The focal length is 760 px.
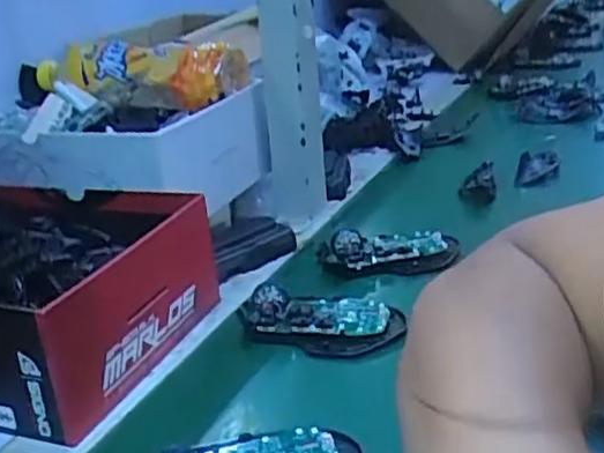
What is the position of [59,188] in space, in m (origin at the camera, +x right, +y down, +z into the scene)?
(-0.198, -0.031, 0.616)

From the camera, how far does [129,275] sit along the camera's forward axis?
48.1cm

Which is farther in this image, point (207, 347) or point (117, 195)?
point (117, 195)

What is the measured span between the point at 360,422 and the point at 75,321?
0.572ft

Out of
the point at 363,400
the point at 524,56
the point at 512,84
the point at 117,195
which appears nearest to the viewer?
the point at 363,400

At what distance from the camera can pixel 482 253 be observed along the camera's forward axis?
0.346m

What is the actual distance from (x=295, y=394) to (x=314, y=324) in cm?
7.3

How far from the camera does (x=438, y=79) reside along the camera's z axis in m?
1.154

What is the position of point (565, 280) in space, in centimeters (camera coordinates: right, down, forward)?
(10.6, 2.2, 30.9)

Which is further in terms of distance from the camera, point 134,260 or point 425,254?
point 425,254

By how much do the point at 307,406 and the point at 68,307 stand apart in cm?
14.8

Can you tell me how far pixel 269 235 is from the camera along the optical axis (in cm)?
65.9

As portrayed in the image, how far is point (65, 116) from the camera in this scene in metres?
0.662

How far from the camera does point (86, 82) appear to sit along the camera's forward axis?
0.707m

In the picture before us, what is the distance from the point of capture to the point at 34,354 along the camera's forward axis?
42.2 cm

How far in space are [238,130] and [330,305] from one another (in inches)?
7.31

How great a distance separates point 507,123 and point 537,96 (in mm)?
83

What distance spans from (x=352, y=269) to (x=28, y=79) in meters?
0.383

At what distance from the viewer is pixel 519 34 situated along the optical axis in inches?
47.02

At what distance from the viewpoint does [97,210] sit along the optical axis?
597 mm

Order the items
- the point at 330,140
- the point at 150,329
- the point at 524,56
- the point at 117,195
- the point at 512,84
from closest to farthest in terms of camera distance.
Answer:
the point at 150,329 < the point at 117,195 < the point at 330,140 < the point at 512,84 < the point at 524,56

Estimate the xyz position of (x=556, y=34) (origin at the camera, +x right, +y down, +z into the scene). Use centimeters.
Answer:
(42.8, -32.4, 129.1)

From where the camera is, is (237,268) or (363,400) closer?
(363,400)
